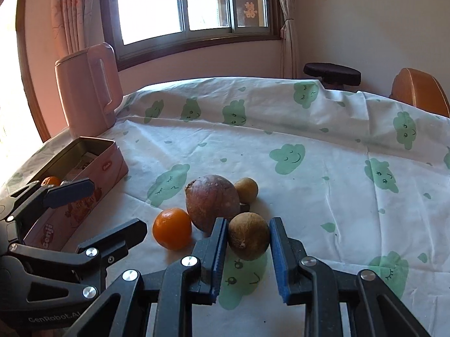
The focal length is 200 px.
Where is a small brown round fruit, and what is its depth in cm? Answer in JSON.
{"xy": [248, 236], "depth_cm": 10.7}
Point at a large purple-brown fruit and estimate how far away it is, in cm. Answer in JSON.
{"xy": [212, 202], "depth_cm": 14.5}
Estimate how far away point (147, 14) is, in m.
0.892
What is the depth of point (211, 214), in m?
0.144
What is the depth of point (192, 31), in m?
1.188
